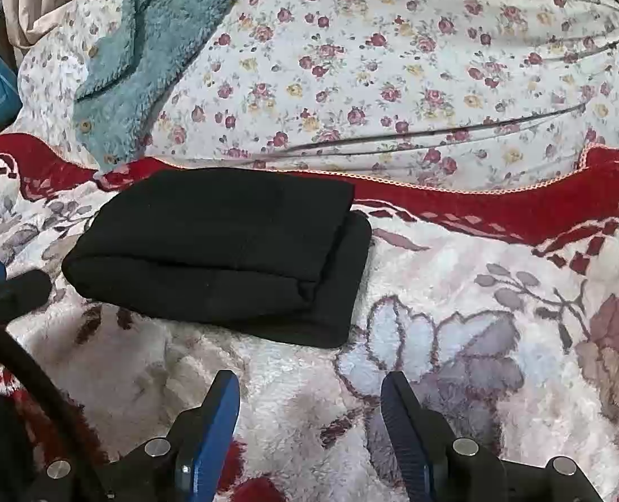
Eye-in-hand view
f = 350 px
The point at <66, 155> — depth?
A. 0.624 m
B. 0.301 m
A
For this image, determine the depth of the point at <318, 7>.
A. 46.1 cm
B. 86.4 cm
A
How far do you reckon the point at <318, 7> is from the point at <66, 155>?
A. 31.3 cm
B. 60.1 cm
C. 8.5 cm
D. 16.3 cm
B
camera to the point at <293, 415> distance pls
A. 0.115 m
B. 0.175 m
B
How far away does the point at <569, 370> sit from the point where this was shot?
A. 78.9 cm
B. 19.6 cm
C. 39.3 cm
B
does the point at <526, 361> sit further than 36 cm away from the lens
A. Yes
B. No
B
